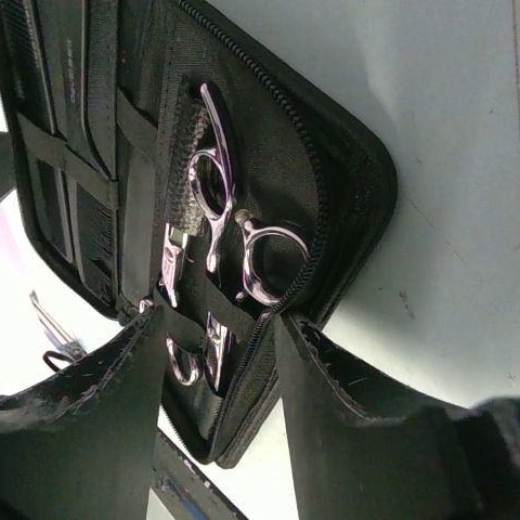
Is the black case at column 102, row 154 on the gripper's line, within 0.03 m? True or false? false
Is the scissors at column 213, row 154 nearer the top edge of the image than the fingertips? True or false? true
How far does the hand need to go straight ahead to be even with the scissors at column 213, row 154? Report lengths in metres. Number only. 0.035
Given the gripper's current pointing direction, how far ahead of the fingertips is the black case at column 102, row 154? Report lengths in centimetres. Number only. 9.3
